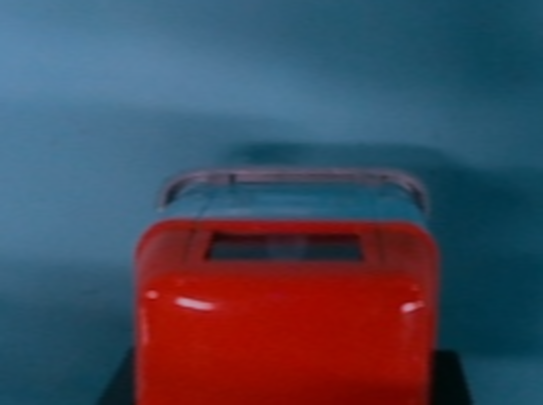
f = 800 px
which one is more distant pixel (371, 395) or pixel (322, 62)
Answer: pixel (322, 62)
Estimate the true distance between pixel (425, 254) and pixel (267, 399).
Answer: 0.032 meters
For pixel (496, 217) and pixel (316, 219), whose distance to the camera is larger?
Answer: pixel (496, 217)
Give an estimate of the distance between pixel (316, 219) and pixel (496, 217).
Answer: 0.072 meters
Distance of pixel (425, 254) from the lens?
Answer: 0.122 meters
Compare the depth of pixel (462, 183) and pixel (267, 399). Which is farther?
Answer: pixel (462, 183)
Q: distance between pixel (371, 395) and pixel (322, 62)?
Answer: 0.077 meters
